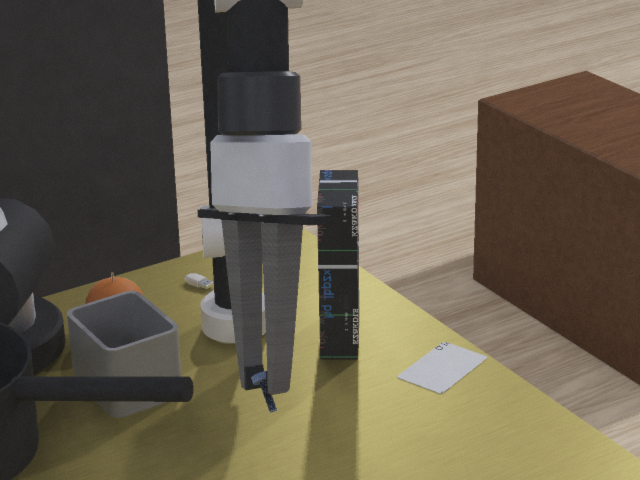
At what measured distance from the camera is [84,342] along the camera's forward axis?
150.0cm

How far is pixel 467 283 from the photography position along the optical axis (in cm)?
319.3

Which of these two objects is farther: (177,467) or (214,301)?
(214,301)

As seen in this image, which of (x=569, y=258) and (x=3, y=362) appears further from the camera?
(x=569, y=258)

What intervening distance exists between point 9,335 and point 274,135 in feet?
1.714

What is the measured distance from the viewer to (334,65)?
4.361 m

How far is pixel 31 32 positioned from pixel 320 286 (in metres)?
0.639

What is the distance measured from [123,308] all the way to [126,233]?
60.4 cm

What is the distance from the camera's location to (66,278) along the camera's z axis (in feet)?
6.995

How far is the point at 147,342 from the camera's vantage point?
1.475 meters

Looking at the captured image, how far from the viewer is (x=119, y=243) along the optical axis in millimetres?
2158

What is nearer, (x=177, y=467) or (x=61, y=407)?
(x=177, y=467)

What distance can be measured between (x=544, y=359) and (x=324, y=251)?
146.9 cm

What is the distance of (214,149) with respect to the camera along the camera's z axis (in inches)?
42.66

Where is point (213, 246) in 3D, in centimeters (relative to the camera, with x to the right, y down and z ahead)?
(-10.7, 0.7, 156.5)

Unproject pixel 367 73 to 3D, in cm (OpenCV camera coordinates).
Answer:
(13.2, -46.1, 429.9)

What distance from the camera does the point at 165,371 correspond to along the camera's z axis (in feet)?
4.923
